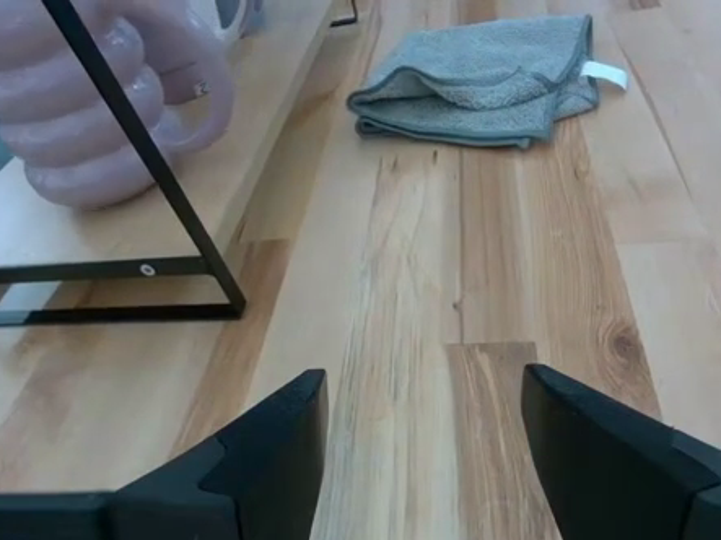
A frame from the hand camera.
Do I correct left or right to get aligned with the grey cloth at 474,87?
right
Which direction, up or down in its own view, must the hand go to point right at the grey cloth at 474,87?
up
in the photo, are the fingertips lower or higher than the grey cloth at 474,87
lower
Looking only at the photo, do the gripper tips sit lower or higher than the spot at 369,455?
higher
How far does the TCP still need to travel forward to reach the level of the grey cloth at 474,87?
around 29 cm
